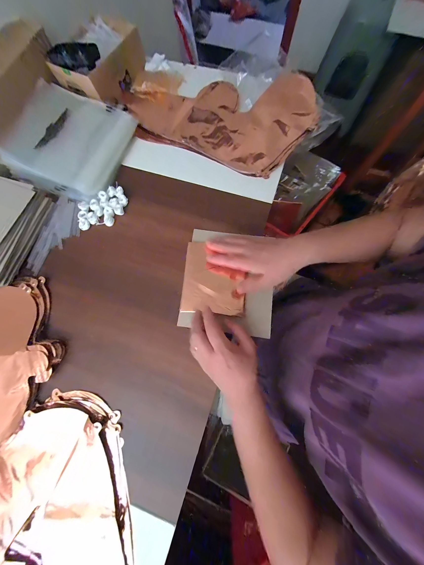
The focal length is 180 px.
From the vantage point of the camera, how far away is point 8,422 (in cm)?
29.0

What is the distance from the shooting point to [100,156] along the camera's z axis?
1.392 ft

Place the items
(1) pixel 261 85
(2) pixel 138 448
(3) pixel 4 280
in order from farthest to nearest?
(1) pixel 261 85 > (3) pixel 4 280 > (2) pixel 138 448

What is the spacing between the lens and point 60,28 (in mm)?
585

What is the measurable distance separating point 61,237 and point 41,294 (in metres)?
0.117

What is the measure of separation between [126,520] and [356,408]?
356 millimetres

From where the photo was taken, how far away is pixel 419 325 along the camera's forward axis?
0.177 metres

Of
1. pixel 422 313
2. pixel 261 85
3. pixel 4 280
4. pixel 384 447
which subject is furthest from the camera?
pixel 261 85

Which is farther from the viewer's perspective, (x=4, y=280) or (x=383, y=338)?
(x=4, y=280)

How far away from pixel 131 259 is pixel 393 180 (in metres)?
0.894

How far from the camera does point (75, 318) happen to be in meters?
0.345

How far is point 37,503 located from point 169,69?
89.4cm

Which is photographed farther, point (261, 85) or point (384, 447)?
point (261, 85)

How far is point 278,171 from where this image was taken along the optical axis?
44.9 centimetres

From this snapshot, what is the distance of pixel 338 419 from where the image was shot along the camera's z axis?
7.13 inches

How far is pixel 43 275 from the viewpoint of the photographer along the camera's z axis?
0.359 meters

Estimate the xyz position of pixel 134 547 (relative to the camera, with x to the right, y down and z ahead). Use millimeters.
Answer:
(-108, 370, 254)

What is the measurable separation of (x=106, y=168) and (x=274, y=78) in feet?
1.452

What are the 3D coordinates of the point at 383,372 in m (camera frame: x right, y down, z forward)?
(0.166, 0.088, 0.177)

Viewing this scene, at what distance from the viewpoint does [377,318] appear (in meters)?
0.207

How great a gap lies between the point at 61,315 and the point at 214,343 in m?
0.302

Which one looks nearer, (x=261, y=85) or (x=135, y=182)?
(x=135, y=182)

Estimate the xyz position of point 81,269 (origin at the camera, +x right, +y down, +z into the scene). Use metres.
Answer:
(-0.263, -0.027, 0.368)
